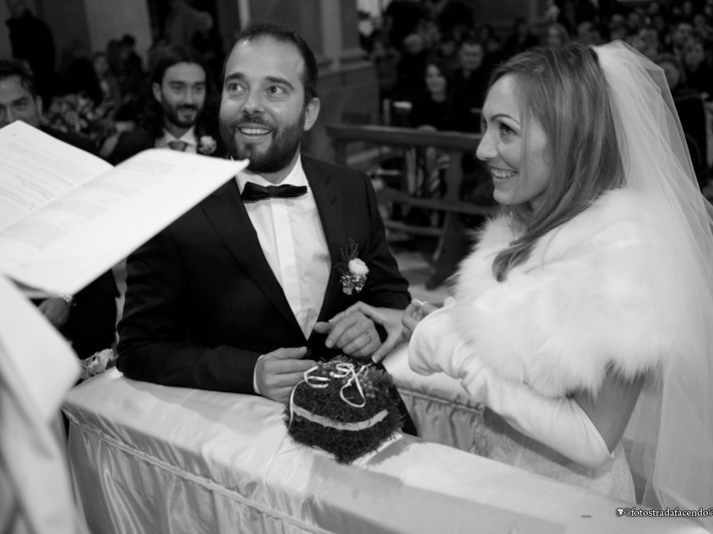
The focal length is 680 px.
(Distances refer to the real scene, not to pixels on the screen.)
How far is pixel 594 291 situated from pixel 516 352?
21 centimetres

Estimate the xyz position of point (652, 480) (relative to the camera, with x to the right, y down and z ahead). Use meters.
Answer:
(0.70, 0.50, 1.60)

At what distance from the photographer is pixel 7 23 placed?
10093mm

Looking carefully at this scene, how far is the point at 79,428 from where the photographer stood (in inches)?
79.9

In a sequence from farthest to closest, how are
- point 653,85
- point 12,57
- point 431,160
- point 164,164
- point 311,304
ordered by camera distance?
point 12,57
point 431,160
point 311,304
point 653,85
point 164,164

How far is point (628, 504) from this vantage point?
134 cm

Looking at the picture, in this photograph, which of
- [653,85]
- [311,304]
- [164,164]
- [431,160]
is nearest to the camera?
[164,164]

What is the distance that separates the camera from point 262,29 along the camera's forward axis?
2010mm

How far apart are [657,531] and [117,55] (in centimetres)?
1011

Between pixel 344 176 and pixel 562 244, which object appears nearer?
pixel 562 244

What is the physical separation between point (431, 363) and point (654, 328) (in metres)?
0.52

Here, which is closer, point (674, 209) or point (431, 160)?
point (674, 209)

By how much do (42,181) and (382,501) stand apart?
919mm

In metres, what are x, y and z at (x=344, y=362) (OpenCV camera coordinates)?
(-0.03, 0.23, 1.62)

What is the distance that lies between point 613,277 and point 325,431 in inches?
27.2

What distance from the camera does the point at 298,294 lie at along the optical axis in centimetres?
206

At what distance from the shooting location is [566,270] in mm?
1452

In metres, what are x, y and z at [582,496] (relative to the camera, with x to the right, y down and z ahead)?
(0.46, 0.47, 1.38)

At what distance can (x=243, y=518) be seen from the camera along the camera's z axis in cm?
165

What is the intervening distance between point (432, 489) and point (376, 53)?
9.77 metres

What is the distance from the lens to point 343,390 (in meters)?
1.49

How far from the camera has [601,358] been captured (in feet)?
4.40

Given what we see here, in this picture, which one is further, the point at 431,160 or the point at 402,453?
the point at 431,160
